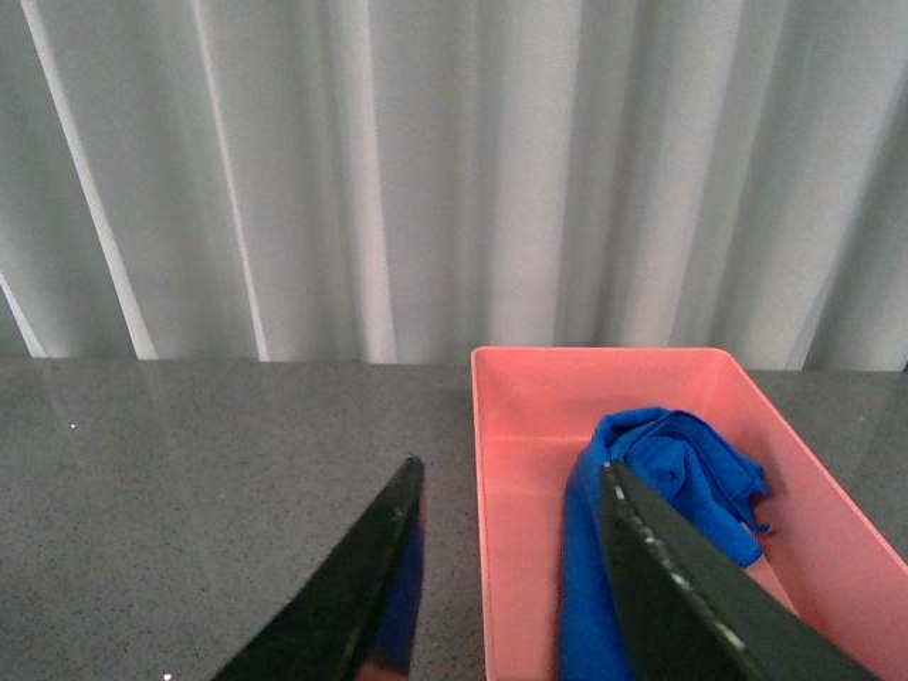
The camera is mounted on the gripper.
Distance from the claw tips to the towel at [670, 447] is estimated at 15.2 in.
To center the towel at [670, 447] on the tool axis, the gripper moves 6.4 in right and 8.7 in down.
